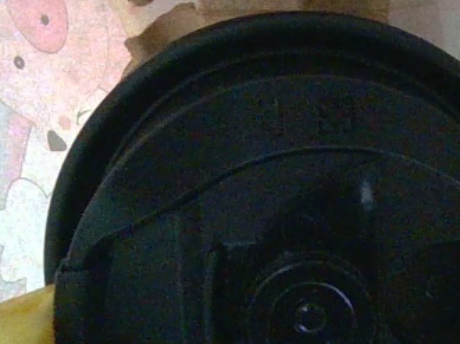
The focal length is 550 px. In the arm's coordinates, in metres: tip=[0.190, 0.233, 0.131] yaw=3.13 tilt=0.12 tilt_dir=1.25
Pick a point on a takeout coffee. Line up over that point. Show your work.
Takeout coffee: pixel (303, 230)
Going straight down, the gripper lands at: (302, 311)
Offset right in the picture ~ 0.001 m
Offset up in the picture ~ 0.025 m
Picture right, in the arm's axes = (cos(yaw), sin(yaw)) = (cos(3.13), sin(3.13)) = (-1.000, 0.012)
Picture up, in the arm's axes = (-sin(yaw), cos(yaw)) = (-0.012, -1.000)
Move = offset right * picture right + offset up * picture up = 0.001 * (-1.000, 0.012) + 0.025 * (-0.012, -1.000) = (-0.001, -0.025) m
New position = tip + move = (0.190, 0.233) + (-0.001, -0.025) = (0.189, 0.208) m
Length of the move = sqrt((-0.001)**2 + (-0.025)**2) = 0.025 m
Lined up before the move (within 0.02 m)? 0.025 >= 0.02, so no
